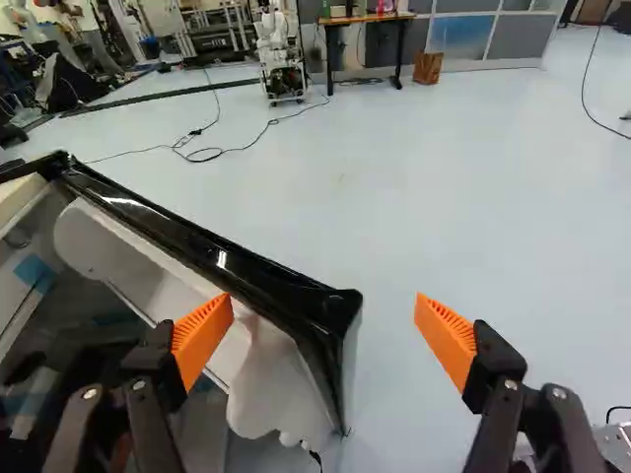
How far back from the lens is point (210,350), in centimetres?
14.8 cm
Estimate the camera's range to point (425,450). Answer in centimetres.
68.3 cm
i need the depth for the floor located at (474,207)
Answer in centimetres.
140.7 cm
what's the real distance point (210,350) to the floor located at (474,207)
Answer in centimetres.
161.7 cm
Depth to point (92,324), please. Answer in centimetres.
57.2 cm
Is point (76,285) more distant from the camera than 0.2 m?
yes
